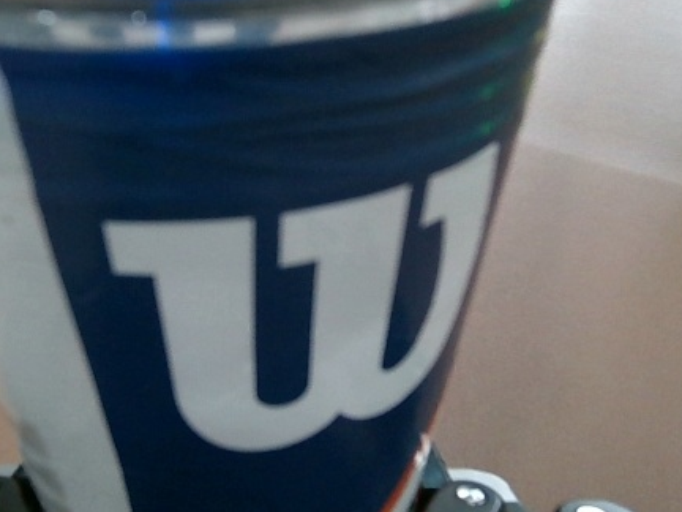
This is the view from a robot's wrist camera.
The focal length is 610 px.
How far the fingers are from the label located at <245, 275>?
11.5 cm from the fingertips.

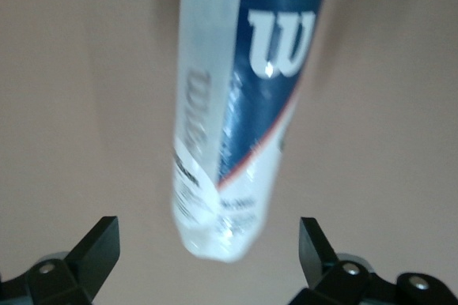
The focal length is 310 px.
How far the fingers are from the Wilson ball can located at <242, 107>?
7.1 cm from the fingertips.

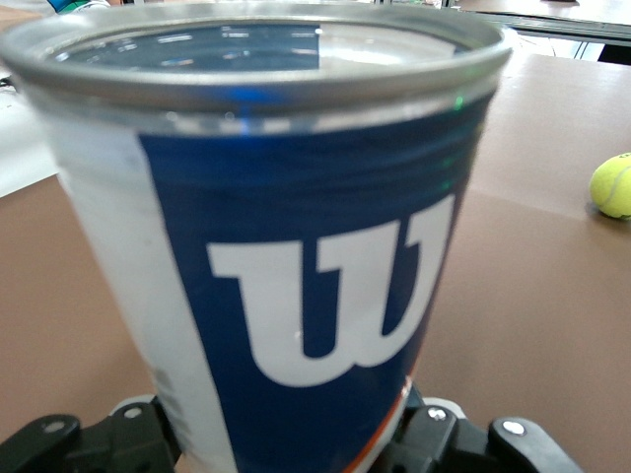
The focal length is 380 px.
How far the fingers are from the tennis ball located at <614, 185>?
37.5 cm from the fingertips.

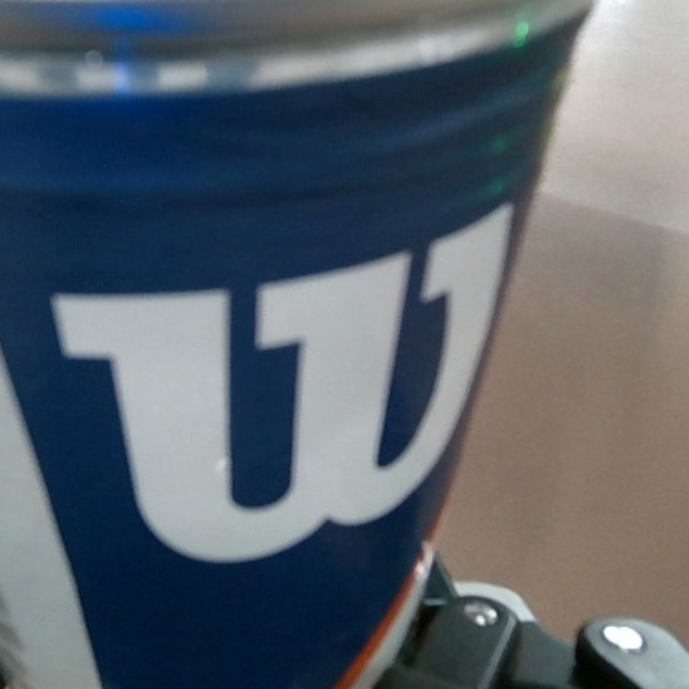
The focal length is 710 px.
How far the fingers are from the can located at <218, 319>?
11.8 cm from the fingertips.

